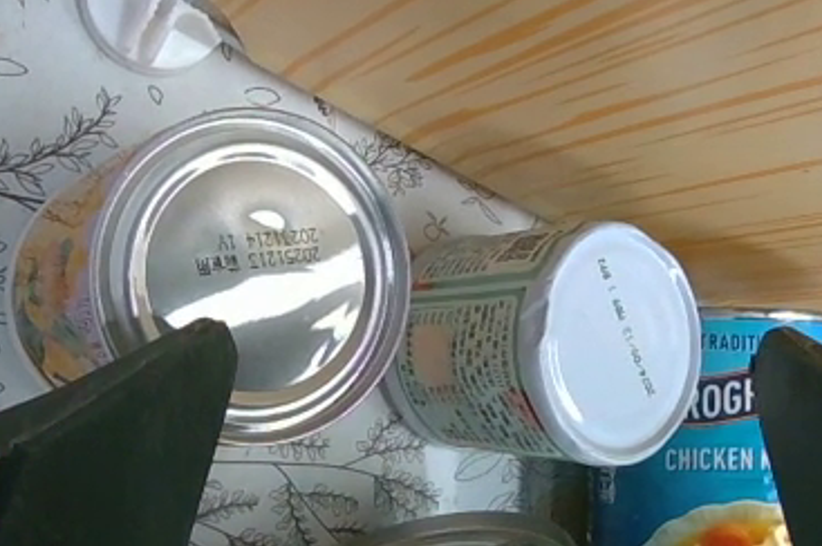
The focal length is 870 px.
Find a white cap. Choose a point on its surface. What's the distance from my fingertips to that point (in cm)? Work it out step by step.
Where the fingertips would meet: at (483, 344), depth ≈ 14.9 cm
White cap: at (612, 318), depth ≈ 23.1 cm
Ahead = object depth - fingertip depth = 23.1 - 14.9 = 8.2 cm
Right of the fingertips ≈ 3.2 cm
Down from the fingertips ≈ 0.3 cm
Distance = √(ahead² + right² + down²) = √(8.2² + 3.2² + 0.3²) = 8.8 cm
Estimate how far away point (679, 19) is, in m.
0.177
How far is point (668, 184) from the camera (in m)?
0.254
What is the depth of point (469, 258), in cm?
24.7
